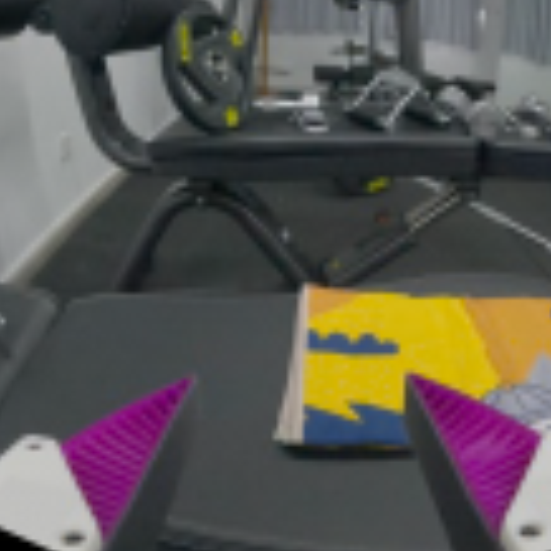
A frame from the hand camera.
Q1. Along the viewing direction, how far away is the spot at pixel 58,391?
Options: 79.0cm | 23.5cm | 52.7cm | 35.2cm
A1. 35.2cm

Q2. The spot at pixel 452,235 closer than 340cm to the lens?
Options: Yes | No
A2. Yes

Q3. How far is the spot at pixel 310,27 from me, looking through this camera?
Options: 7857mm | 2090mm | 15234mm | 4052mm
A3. 4052mm

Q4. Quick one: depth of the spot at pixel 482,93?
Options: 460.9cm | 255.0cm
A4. 255.0cm

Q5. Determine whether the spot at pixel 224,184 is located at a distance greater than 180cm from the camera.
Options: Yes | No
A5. No

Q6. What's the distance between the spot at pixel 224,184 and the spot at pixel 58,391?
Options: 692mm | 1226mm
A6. 692mm

